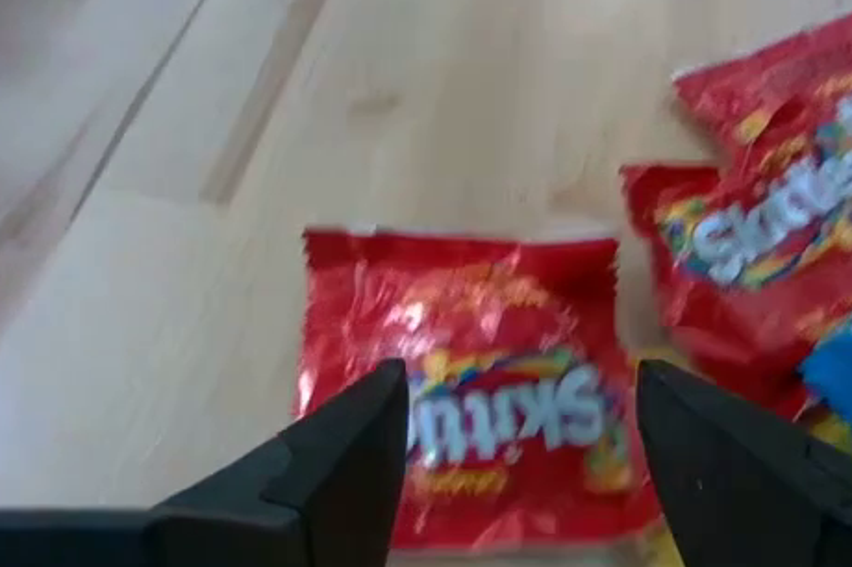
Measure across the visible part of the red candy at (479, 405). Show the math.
Physical size ~ 6.5 cm
Opposite edges: (475, 551), (484, 240)
Size in pixels = sqrt((484 - 475)**2 + (551 - 240)**2) = 311 px
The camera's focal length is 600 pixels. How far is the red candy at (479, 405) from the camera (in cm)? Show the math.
Depth = focal length * physical size / size in pixels = 600 * 6.5 / 311 = 12.5 cm
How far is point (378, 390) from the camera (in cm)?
9.0
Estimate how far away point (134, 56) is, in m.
0.20
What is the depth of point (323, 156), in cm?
17.5
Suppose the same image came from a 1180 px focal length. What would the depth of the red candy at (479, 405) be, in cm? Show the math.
Depth = focal length * physical size / size in pixels = 1180 * 6.5 / 311 = 24.7 cm
